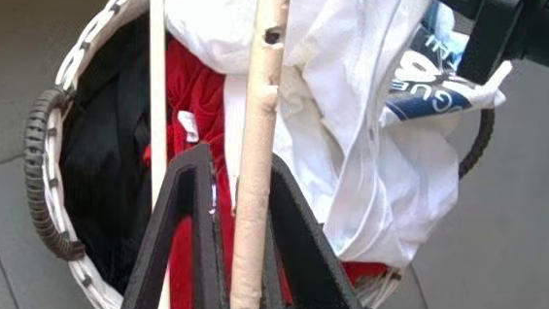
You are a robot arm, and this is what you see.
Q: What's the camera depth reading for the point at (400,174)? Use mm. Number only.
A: 515
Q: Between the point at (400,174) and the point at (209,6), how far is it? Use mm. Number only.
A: 198
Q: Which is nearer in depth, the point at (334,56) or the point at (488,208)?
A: point at (334,56)
